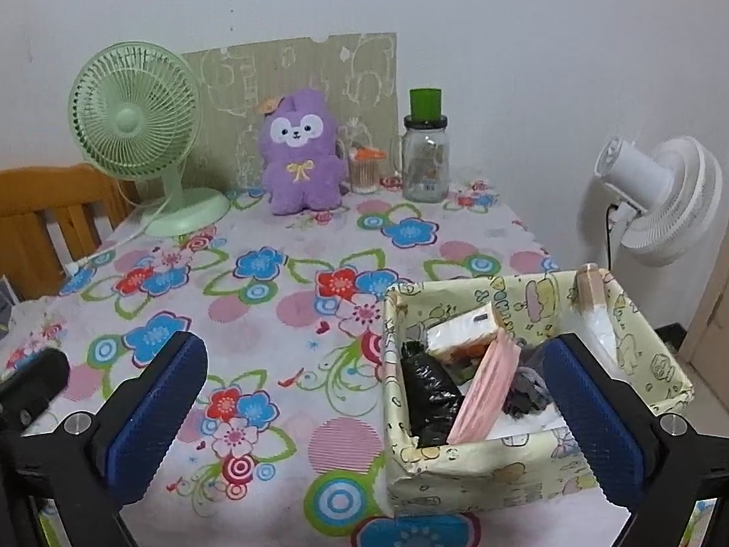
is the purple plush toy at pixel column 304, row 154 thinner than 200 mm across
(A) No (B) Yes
B

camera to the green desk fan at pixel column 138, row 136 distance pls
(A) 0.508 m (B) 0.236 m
A

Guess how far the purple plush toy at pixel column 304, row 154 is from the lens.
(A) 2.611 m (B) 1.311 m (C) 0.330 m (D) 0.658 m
D

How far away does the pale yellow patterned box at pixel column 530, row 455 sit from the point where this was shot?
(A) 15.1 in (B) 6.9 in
B

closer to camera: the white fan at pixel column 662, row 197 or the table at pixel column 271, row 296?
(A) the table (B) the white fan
A

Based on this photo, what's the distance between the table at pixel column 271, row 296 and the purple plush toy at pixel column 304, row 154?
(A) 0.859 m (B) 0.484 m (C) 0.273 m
C

